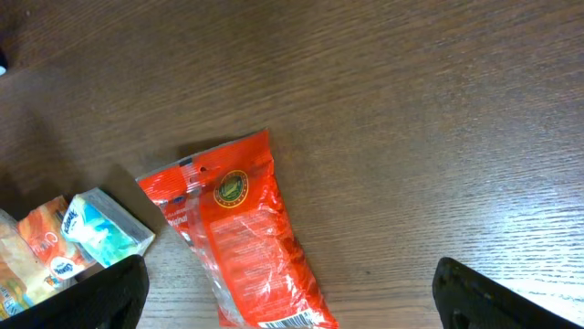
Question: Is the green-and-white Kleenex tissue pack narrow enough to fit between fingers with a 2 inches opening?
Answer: no

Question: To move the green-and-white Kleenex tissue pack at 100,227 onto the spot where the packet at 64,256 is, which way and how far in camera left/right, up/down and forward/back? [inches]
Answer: left by 2.0 inches, down by 1.3 inches and forward by 1.0 inches

